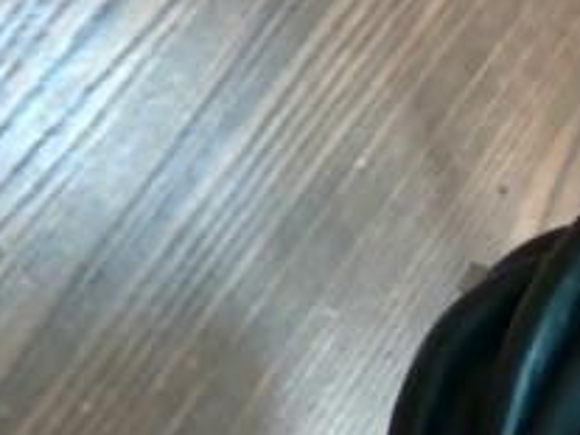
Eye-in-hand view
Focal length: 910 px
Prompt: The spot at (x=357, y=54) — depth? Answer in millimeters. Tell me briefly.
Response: Close to 262 mm.

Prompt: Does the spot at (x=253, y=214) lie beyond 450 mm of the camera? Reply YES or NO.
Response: NO

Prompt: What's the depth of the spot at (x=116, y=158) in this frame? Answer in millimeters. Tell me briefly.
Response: 247 mm.

